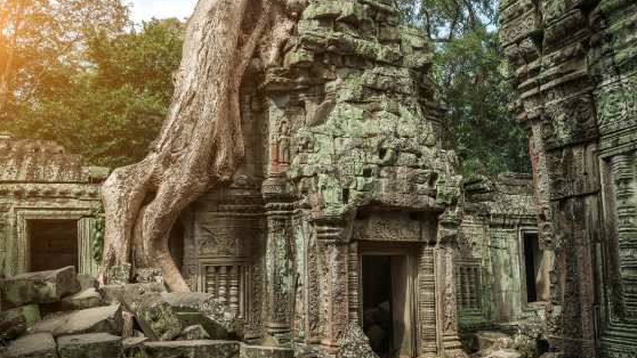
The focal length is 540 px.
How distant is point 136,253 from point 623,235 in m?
7.32

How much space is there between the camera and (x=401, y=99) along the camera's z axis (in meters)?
9.74

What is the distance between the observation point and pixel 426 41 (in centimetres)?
1083

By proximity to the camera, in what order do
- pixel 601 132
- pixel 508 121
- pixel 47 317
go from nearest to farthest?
1. pixel 601 132
2. pixel 47 317
3. pixel 508 121

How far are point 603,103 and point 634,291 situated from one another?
1075 millimetres

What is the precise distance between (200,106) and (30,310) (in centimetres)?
499

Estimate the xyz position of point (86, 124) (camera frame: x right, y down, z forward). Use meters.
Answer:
(-5.64, -1.32, 12.96)

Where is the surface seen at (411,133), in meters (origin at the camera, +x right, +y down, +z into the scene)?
(1.61, -0.78, 9.37)

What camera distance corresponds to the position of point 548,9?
11.5 feet

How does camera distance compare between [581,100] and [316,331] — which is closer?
[581,100]

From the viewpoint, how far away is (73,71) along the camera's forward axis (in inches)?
654

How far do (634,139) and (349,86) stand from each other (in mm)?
6676

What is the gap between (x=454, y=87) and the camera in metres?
18.5

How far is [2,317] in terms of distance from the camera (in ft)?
14.9

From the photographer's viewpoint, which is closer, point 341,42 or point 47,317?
point 47,317

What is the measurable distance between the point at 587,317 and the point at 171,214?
6.89 meters

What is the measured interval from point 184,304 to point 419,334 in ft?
14.5

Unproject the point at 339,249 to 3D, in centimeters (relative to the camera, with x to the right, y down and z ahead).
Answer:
(32, 108, 830)

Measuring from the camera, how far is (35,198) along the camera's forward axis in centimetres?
869

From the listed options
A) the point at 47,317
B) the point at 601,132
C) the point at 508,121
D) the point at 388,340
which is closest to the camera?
the point at 601,132

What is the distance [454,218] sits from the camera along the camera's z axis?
360 inches

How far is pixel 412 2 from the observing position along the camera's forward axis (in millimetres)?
19365

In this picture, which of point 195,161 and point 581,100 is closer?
point 581,100
